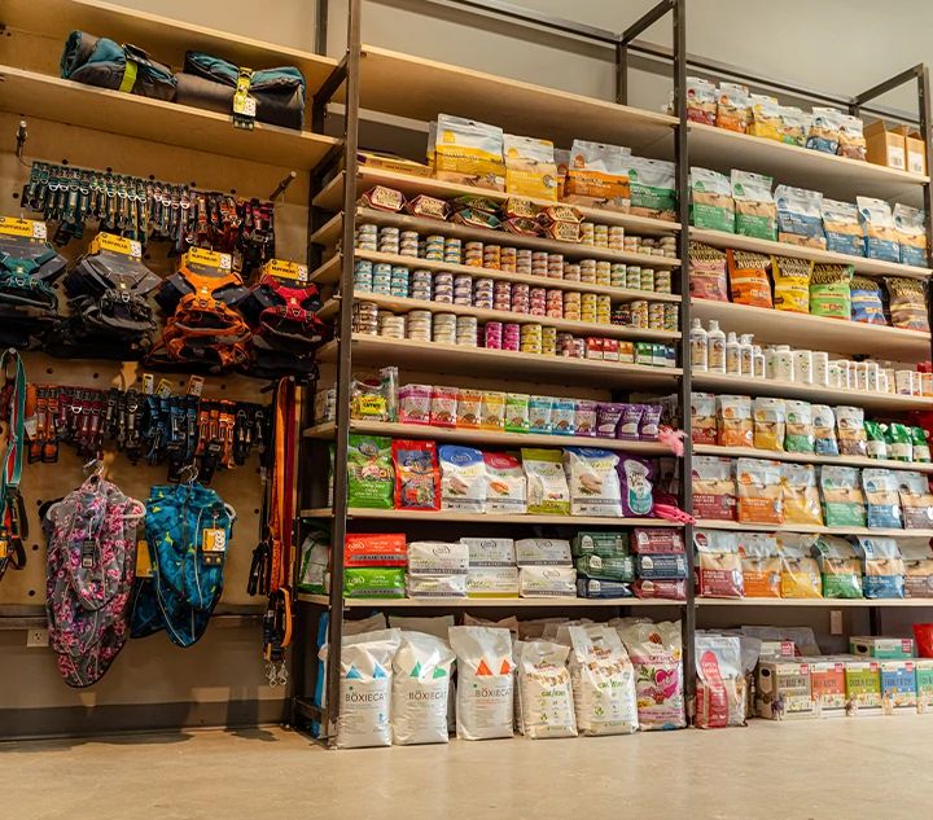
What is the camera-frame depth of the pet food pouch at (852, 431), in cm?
548.4
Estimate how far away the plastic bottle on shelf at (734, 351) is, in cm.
519.9
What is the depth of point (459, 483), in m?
4.414
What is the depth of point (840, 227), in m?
5.656
